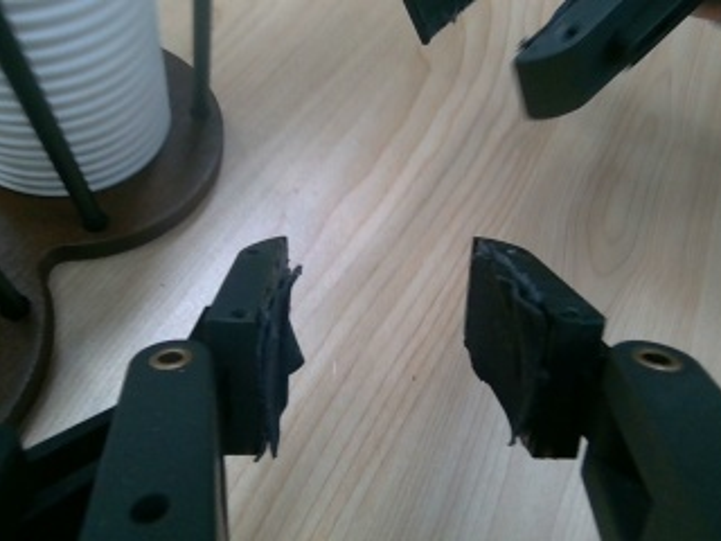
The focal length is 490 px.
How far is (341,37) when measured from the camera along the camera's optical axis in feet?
0.858

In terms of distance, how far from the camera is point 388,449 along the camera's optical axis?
0.166 meters

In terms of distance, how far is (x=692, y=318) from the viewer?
0.751 feet

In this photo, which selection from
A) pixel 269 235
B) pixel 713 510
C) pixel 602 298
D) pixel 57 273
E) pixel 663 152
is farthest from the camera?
pixel 663 152

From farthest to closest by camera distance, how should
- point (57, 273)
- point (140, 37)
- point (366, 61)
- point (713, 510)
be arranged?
1. point (366, 61)
2. point (57, 273)
3. point (140, 37)
4. point (713, 510)

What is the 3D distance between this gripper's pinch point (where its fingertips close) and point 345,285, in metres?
0.080

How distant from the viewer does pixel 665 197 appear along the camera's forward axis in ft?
0.869

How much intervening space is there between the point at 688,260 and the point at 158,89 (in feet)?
0.822

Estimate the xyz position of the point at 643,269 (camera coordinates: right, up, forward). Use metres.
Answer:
(0.132, 0.001, 0.236)

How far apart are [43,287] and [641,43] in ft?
0.592

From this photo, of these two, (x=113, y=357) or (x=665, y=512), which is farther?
(x=113, y=357)

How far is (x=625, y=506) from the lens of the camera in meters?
0.067

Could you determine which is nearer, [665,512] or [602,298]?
[665,512]

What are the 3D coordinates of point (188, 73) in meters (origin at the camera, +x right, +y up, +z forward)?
(-0.075, 0.085, 0.206)

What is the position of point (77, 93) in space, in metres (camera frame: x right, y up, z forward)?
(-0.082, 0.051, 0.136)

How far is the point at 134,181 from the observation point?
0.176 meters

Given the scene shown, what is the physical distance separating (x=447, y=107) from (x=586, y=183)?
81mm

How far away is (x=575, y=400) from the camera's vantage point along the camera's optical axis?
7.6cm

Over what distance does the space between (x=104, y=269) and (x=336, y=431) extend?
3.93 inches

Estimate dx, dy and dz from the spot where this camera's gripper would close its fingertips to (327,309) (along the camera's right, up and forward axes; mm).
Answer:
(-16, -13, 73)

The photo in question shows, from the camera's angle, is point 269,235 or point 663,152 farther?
point 663,152

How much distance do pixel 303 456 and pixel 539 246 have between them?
14.0cm

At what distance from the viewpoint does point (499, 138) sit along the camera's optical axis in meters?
0.254

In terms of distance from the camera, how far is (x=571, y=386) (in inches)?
2.97

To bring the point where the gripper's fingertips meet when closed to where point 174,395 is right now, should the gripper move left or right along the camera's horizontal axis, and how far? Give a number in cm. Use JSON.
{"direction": "left", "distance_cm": 2.7}

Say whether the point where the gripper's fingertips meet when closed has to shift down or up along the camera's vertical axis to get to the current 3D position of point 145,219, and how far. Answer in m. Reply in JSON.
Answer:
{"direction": "up", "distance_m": 0.020}

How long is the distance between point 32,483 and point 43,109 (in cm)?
9.7
